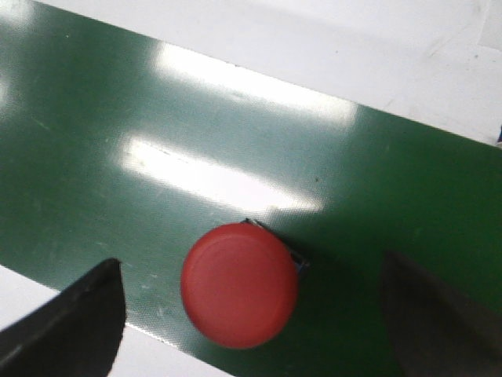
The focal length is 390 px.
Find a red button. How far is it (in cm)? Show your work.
Pixel: (239, 278)
Edge pixels: (239, 223), (239, 348)
Size in pixels = 348 - 223 = 125 px
Actual size: about 3.9 cm
Depth = focal length * actual size / size in pixels = 390 * 3.9 / 125 = 12.2 cm
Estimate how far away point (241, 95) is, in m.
0.204
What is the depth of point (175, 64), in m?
0.212
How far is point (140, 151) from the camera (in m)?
0.209
